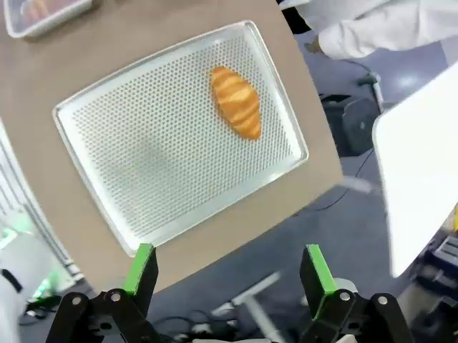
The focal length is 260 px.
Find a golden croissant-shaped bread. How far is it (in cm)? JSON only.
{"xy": [237, 99], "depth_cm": 41.9}
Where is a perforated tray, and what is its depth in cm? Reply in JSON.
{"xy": [161, 163], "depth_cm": 44.3}
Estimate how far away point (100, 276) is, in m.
0.44
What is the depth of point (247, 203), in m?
0.51
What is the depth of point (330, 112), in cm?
118.3
